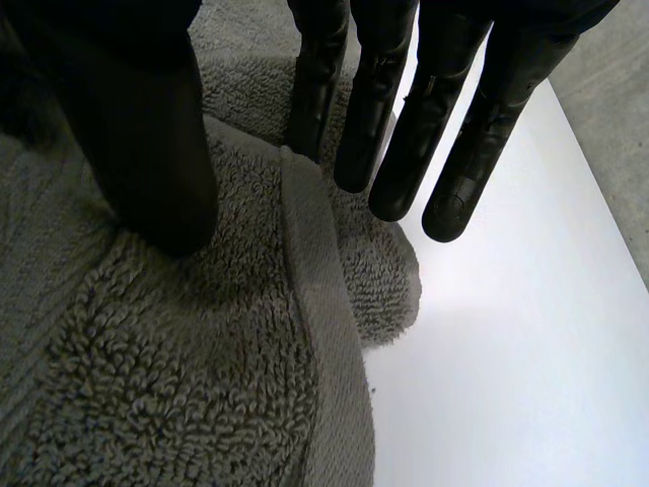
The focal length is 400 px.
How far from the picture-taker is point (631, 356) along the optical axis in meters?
0.386

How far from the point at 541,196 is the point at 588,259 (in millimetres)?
84

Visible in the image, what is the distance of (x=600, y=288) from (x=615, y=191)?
161mm

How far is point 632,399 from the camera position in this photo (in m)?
0.361

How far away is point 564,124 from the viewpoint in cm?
50.7

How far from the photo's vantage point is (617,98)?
1.604ft

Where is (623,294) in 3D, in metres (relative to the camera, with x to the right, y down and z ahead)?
(0.322, 0.058, 0.421)

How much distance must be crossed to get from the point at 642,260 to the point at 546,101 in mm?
223

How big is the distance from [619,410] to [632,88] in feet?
1.233

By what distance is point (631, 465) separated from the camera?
1.066ft

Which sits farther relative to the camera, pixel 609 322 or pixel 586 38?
pixel 586 38

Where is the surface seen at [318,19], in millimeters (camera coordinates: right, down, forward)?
(-1, -71, 128)

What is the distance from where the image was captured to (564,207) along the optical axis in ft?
1.369

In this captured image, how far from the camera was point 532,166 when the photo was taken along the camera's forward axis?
1.349 feet

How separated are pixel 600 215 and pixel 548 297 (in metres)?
0.197

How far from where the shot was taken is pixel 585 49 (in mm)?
516

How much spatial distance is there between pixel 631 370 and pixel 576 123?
318 mm

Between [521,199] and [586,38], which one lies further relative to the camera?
[586,38]

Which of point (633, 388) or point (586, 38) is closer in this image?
point (633, 388)

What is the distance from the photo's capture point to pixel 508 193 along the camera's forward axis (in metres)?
0.364

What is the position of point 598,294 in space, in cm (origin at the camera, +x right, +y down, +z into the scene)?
(27.7, 5.4, 39.4)
